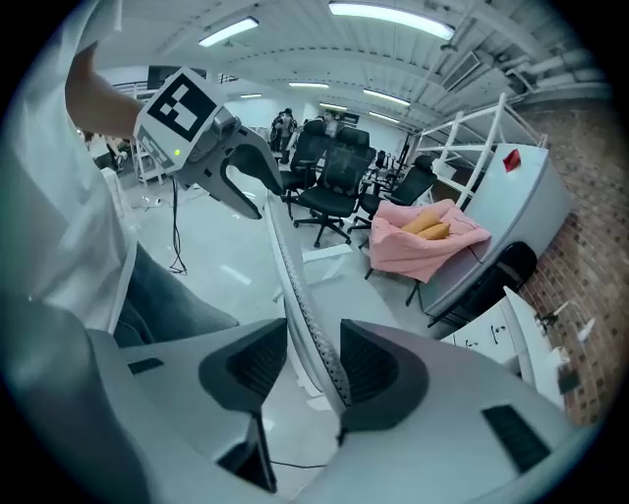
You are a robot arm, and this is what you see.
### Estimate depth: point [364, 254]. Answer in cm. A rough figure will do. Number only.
156

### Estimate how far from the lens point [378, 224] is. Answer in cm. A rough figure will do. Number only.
122

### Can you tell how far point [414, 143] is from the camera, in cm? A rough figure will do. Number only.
310

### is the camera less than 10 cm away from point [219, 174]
no

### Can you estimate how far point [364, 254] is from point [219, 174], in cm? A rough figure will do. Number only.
156

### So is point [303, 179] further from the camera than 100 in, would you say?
no

